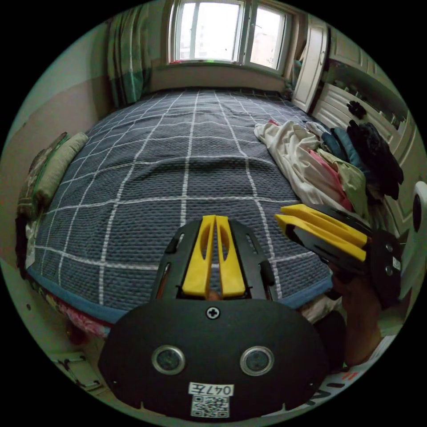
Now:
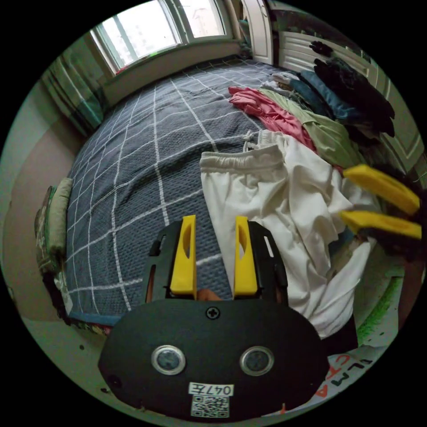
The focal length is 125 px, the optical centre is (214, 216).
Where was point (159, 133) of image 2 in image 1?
[195, 132]
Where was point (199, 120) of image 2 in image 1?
[236, 138]
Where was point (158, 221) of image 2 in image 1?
[173, 211]
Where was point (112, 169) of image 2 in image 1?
[136, 145]
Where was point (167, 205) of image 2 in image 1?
[188, 199]
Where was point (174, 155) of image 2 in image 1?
[208, 157]
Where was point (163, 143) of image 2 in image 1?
[198, 142]
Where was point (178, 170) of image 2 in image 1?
[207, 172]
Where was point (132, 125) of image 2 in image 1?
[169, 115]
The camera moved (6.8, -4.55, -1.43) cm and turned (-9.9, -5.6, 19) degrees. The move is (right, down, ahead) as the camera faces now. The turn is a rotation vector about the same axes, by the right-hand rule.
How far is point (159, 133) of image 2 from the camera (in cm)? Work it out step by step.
Same point in image 1: (195, 132)
Lens distortion: too large to triangulate
Estimated depth ≈ 42.8 cm
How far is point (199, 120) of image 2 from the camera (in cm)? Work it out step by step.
Same point in image 1: (236, 138)
Lens distortion: too large to triangulate
Estimated depth ≈ 41.9 cm
